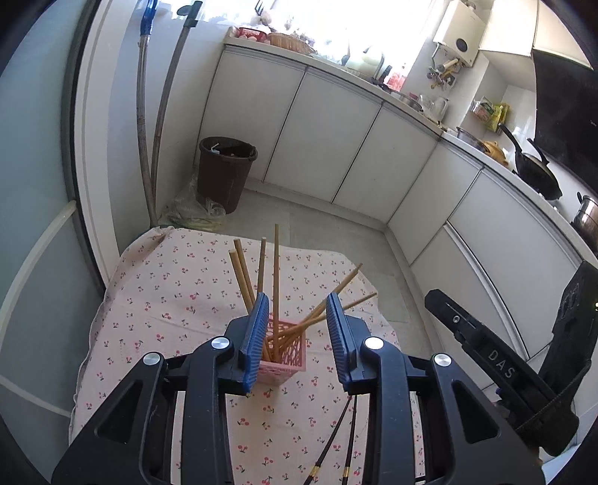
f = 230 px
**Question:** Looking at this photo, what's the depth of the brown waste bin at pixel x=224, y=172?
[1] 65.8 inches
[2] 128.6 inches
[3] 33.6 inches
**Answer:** 3

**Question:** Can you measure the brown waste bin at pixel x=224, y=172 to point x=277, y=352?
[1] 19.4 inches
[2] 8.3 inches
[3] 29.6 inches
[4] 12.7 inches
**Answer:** 3

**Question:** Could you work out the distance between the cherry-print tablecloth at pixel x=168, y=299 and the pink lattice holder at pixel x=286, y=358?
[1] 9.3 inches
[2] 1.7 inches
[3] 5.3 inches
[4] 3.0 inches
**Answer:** 1

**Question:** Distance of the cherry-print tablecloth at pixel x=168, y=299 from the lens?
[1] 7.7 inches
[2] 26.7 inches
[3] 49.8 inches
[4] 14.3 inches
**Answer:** 4

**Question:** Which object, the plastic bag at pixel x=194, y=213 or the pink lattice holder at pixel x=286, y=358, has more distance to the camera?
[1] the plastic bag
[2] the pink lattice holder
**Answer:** 1

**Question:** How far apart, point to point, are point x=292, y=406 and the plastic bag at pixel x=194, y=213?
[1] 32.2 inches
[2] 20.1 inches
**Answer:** 1

